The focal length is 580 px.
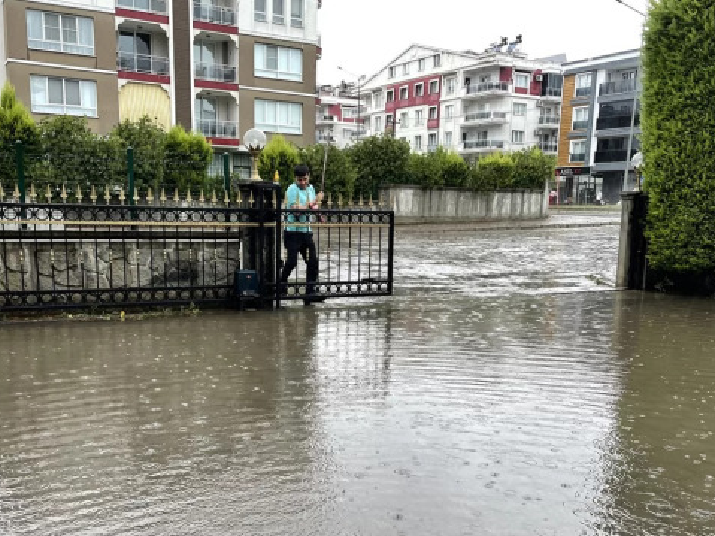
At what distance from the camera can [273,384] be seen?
15.8 feet

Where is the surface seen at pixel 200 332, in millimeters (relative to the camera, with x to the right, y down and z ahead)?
(-1794, 734, 6603)

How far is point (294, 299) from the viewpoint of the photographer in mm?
8181

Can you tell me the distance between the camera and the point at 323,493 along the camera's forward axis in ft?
10.1

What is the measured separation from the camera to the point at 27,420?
3.95 metres

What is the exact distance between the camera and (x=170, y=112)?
30.4 m

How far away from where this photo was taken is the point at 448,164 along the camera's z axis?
88.2 feet

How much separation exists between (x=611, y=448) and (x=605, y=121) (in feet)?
188

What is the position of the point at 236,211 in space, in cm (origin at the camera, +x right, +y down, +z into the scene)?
(-161, -76, 770)

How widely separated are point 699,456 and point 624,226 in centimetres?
732

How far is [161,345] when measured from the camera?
597cm

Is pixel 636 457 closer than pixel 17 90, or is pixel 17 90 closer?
pixel 636 457

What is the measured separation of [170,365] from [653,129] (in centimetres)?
820

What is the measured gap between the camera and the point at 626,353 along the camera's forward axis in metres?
5.99

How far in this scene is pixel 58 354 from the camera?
556 centimetres

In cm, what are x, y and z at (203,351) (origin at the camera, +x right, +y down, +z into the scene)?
(-154, 84, 578)

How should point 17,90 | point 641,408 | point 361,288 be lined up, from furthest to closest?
point 17,90
point 361,288
point 641,408

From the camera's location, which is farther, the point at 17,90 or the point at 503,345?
the point at 17,90

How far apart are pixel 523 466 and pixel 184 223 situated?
5.52 m

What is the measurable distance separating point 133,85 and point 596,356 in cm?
2915

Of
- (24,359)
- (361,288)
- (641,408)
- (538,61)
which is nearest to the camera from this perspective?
(641,408)

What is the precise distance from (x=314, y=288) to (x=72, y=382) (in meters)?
4.24

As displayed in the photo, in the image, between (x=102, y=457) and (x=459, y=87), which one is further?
(x=459, y=87)
